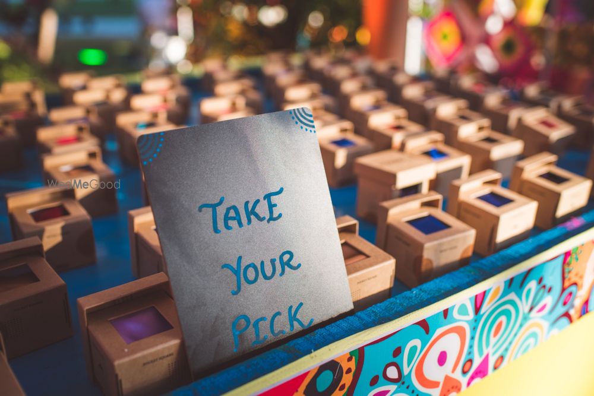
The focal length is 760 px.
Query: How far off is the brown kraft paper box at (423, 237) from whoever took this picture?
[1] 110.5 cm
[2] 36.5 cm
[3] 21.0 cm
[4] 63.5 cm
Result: [4] 63.5 cm
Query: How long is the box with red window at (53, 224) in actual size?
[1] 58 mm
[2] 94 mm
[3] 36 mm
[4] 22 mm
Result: [2] 94 mm
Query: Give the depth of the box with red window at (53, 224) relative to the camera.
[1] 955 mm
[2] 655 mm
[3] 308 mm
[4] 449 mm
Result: [2] 655 mm
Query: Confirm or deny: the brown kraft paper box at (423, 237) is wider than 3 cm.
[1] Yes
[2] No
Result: [1] Yes
